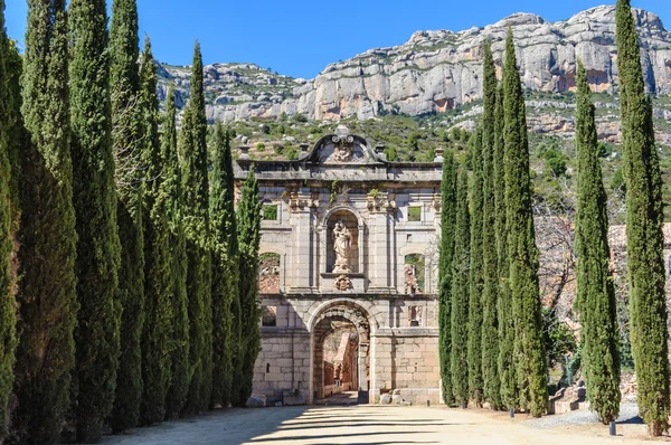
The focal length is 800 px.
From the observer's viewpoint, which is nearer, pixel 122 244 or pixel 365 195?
pixel 122 244

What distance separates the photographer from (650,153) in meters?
14.0

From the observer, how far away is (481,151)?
24734mm

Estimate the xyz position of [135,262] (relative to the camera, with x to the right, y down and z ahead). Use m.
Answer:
(-3.72, 0.74, 14.85)

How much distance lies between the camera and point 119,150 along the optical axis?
54.1ft

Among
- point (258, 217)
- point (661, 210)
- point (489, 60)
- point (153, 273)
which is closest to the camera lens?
point (661, 210)

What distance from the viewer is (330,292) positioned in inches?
1271

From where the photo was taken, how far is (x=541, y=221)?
2566cm

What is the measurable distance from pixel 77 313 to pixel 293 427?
207 inches

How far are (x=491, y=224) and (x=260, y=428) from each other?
9.50 meters

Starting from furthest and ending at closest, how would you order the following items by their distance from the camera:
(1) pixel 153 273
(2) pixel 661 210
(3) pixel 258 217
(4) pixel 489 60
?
(3) pixel 258 217
(4) pixel 489 60
(1) pixel 153 273
(2) pixel 661 210

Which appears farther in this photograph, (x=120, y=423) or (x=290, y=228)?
(x=290, y=228)

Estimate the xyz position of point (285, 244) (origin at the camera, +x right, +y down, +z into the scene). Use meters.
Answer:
(-2.06, 0.90, 33.03)

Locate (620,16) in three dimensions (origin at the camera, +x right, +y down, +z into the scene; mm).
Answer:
(5320, -3857, 14906)

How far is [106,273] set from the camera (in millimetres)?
12867

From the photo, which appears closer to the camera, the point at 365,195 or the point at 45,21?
the point at 45,21

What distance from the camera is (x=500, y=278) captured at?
2056 centimetres

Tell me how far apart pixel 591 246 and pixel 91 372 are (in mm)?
9666

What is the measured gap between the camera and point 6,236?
974 cm

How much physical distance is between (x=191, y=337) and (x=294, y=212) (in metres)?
13.4

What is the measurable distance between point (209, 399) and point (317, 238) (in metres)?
11.4

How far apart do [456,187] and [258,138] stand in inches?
1718

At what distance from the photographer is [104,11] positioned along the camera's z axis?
13992mm
